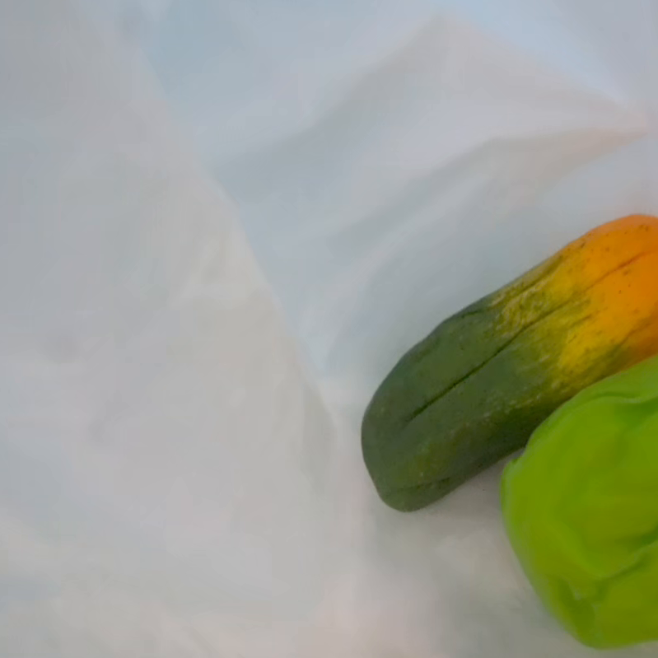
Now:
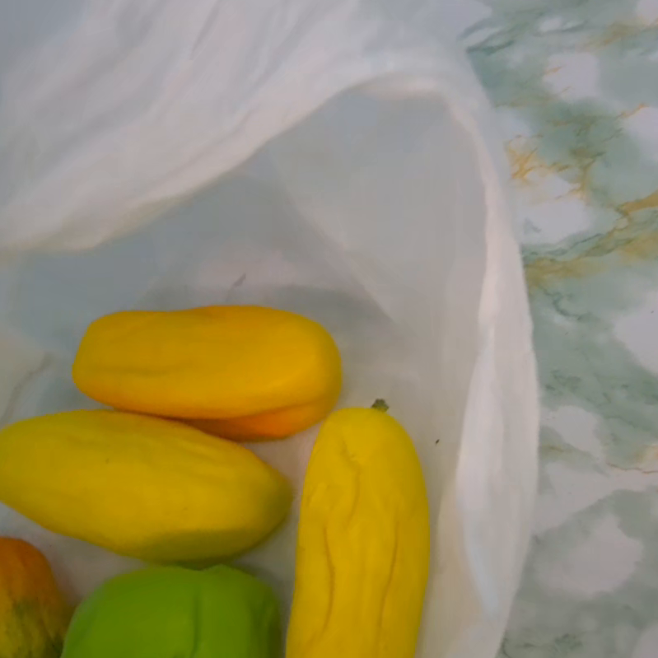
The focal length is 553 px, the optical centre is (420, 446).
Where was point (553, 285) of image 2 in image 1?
out of view
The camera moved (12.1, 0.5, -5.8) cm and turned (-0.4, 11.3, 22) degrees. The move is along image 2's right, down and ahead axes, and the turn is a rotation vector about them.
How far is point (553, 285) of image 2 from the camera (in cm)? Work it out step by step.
In image 1: out of view, so can't triangulate
Depth by eye ≈ 24.6 cm
